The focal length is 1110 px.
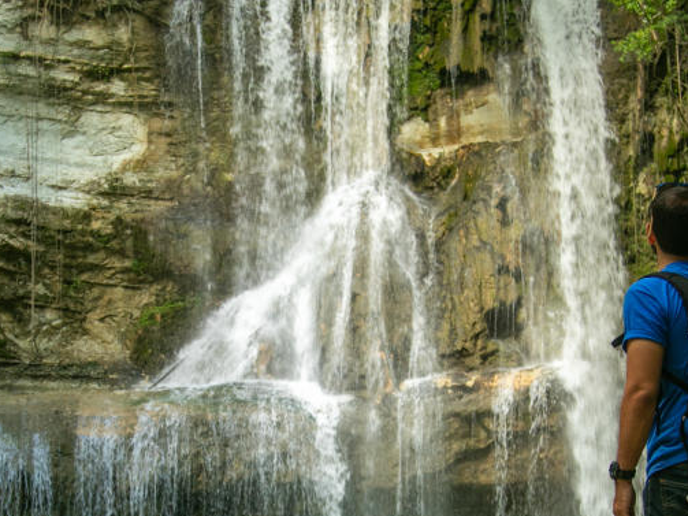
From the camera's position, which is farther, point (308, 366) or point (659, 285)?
point (308, 366)

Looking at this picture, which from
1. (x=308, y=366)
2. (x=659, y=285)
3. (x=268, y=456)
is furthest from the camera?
(x=308, y=366)

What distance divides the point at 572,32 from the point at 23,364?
9279 millimetres

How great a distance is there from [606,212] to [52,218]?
7.92 metres

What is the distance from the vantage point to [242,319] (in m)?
15.9

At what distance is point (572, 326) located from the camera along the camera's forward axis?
1489 cm

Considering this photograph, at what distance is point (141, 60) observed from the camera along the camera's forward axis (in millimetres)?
17347

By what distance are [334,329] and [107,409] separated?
384cm

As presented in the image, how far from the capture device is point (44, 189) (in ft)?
53.5

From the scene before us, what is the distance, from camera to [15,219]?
15.9m

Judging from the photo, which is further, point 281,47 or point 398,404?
point 281,47

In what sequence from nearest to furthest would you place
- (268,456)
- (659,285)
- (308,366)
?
(659,285) < (268,456) < (308,366)

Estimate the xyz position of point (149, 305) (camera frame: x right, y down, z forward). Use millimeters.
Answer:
(-2870, 710, 16152)

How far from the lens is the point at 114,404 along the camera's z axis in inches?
496

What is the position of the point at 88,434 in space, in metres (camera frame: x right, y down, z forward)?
(-2.87, 1.97, 12.13)

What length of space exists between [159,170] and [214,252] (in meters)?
1.55

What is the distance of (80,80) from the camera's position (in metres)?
17.0

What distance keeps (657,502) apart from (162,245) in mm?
14098

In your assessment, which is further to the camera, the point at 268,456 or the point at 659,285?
the point at 268,456

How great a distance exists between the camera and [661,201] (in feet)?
10.3

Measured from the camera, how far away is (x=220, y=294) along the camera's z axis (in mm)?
16399

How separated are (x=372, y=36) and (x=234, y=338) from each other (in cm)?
520

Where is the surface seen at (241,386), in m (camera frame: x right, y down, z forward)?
(-1.30, 1.62, 13.79)
